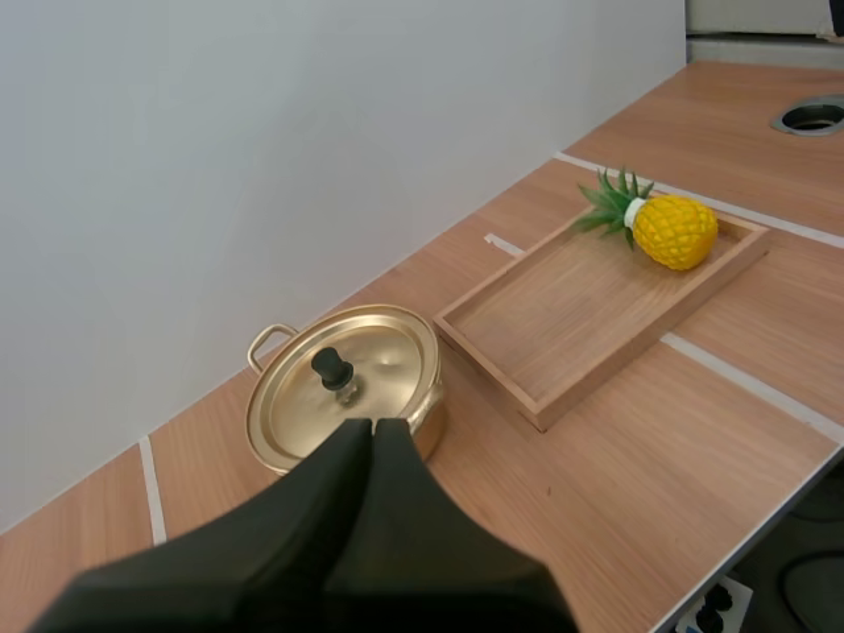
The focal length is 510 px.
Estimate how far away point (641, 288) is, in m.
0.455
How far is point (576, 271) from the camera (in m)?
0.500
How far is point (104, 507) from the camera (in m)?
0.512
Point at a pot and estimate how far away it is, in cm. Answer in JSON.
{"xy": [364, 361], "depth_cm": 41.6}
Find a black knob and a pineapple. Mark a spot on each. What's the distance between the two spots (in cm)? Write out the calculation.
Black knob: pixel (335, 372), depth: about 39.4 cm
Pineapple: pixel (673, 227), depth: about 42.1 cm
Gap across the image: about 29.8 cm
Depth gap = 42.1 - 39.4 = 2.7 cm
Total distance = sqrt(gap across the image^2 + depth gap^2) = sqrt(29.8^2 + 2.7^2) = 29.9 cm
